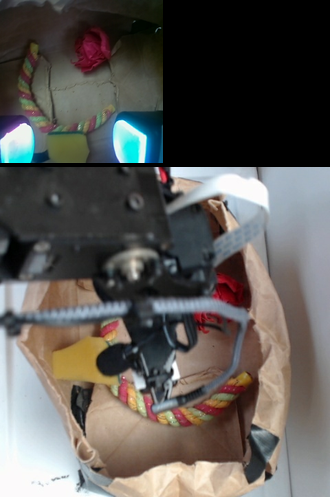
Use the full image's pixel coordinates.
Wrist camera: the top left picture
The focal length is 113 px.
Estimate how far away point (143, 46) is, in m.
0.166
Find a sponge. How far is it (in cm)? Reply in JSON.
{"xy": [67, 148], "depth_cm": 12.7}
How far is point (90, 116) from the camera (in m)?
0.178
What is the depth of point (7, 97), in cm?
18.9
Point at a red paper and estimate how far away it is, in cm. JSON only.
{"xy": [91, 49], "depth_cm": 14.2}
